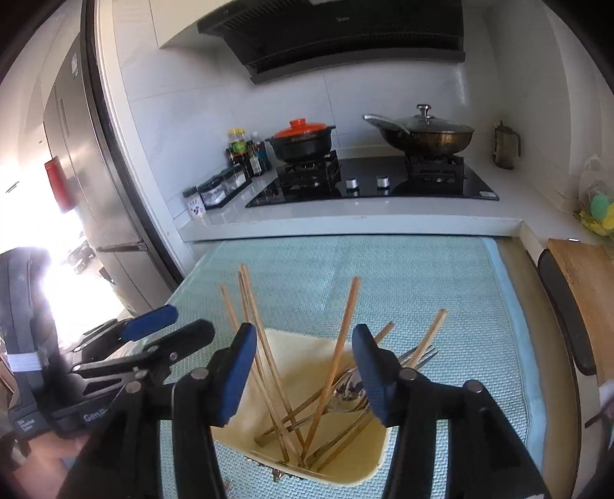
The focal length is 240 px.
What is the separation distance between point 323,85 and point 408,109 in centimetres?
37.1

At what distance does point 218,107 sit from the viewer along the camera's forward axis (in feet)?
2.794

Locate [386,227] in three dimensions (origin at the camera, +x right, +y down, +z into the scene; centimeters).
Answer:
(19.0, -8.7, 50.9)

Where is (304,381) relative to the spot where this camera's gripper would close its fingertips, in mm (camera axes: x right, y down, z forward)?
(1, 89, 105)

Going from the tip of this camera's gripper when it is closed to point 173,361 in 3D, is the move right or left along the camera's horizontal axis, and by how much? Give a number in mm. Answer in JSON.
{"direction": "left", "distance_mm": 77}

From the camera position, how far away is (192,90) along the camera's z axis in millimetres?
691

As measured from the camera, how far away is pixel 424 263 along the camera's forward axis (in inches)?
16.79

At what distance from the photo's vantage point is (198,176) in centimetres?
81.6

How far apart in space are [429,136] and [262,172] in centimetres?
74.8

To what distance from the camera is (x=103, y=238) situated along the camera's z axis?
925mm

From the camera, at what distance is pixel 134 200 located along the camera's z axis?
610 millimetres

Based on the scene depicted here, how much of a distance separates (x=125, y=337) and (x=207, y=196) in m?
0.710

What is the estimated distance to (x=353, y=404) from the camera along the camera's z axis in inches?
7.47

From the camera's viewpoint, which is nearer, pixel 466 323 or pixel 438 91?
pixel 466 323

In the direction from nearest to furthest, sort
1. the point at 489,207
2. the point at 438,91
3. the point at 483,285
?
the point at 483,285 → the point at 489,207 → the point at 438,91

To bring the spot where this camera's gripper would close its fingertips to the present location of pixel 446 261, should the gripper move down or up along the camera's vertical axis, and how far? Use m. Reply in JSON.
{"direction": "up", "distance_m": 0.044}

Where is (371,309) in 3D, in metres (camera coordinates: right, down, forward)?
(0.114, 0.074, 0.380)

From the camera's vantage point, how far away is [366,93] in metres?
0.756

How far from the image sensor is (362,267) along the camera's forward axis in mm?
465

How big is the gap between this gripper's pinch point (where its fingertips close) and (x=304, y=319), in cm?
27.7

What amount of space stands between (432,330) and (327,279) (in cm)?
32.9

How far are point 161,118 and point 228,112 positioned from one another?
425 millimetres

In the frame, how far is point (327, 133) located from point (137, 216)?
70.5cm

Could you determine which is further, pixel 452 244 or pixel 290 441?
pixel 452 244

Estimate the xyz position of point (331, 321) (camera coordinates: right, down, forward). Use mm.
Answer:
(47, 93, 383)

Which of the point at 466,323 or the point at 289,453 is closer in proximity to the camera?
the point at 289,453

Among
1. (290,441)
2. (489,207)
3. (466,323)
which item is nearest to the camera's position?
(290,441)
